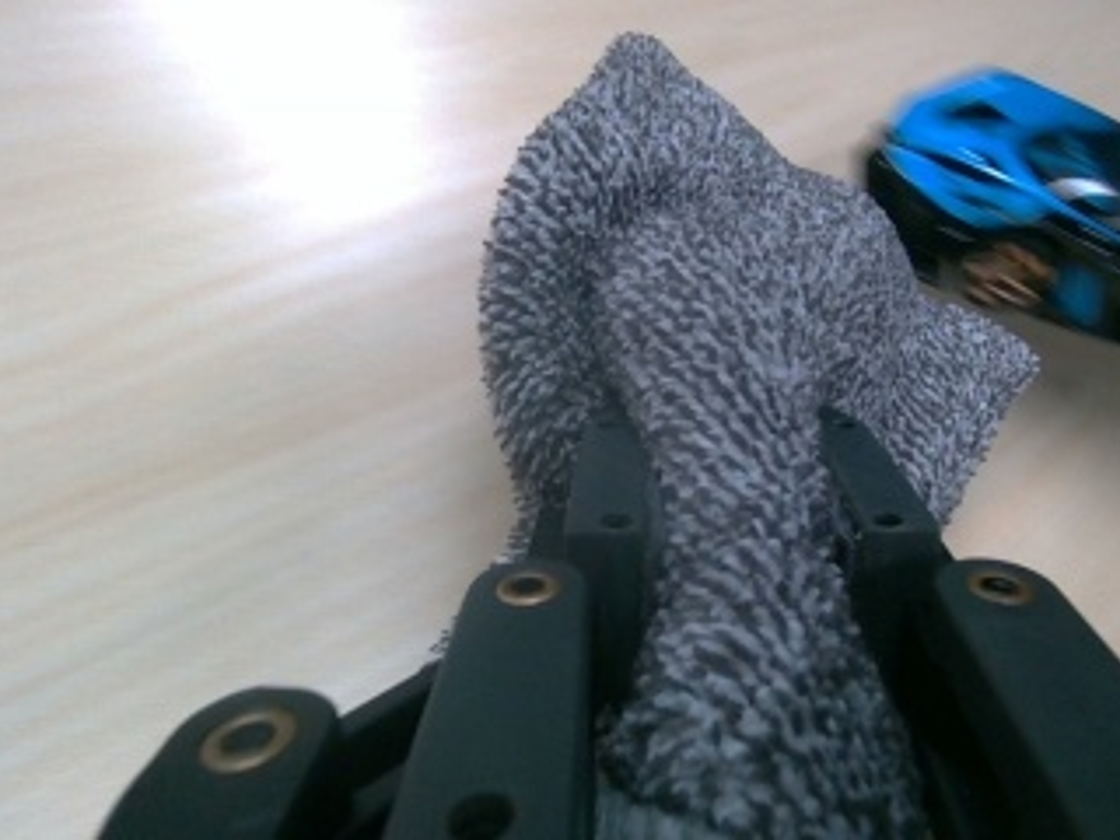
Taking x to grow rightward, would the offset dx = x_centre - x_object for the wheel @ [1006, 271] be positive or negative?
negative
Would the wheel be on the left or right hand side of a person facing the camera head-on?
left
